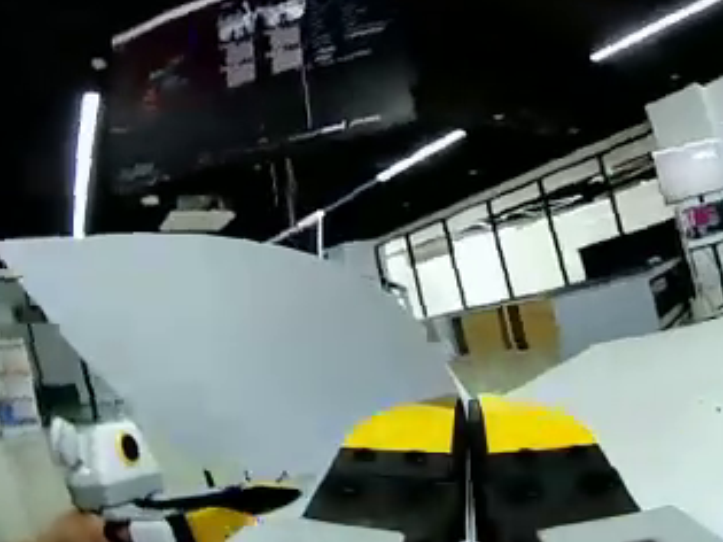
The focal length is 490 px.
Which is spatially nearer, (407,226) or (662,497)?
(662,497)

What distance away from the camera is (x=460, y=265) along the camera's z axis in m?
6.24

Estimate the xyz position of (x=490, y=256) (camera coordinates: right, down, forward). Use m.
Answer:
(1.619, -0.177, 5.981)

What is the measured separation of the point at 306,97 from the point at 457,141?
447.2 centimetres

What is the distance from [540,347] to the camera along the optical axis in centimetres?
547.5

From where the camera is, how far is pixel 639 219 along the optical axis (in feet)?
16.41

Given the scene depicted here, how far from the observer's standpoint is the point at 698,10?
2496 millimetres

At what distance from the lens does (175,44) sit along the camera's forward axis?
82.8 cm

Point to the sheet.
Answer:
(226,334)

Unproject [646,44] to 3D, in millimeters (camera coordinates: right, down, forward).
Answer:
(2504, -1992, 3426)

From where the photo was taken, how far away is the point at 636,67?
3820 mm

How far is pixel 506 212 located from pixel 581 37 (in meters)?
2.96

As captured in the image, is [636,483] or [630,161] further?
[630,161]

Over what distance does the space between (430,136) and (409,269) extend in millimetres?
2146

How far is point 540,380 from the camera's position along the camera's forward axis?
1007 mm

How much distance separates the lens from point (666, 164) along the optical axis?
2.57 metres

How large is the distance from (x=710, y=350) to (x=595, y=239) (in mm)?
5123
